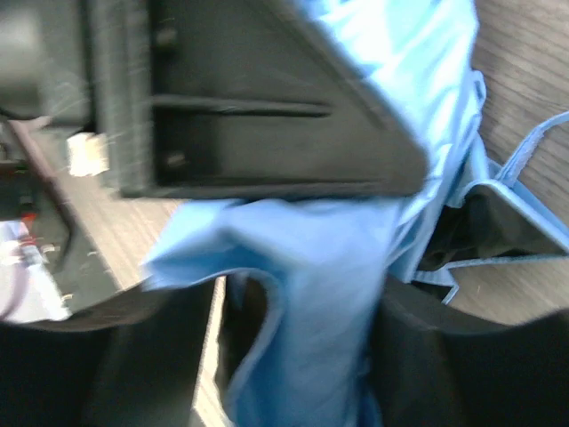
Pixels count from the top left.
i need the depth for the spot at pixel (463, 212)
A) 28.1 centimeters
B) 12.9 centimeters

B) 12.9 centimeters

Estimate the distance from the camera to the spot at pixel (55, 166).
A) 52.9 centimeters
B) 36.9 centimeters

B) 36.9 centimeters

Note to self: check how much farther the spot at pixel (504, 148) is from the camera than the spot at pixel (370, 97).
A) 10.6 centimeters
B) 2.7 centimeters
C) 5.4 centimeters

B) 2.7 centimeters

